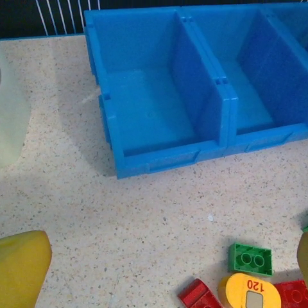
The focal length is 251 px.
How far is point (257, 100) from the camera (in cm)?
46.8
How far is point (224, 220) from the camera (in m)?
0.345
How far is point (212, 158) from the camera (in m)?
0.362
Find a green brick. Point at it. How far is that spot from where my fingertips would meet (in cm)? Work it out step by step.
Where the fingertips would meet: at (172, 245), depth ≈ 9.3 cm
Green brick: at (251, 259), depth ≈ 30.3 cm
Ahead = object depth − fingertip depth = 30.3 − 9.3 = 21.0 cm
Right of the fingertips ≈ 9.9 cm
Down from the fingertips ≈ 9.4 cm
Total distance = √(ahead² + right² + down²) = √(21.0² + 9.9² + 9.4²) = 25.0 cm
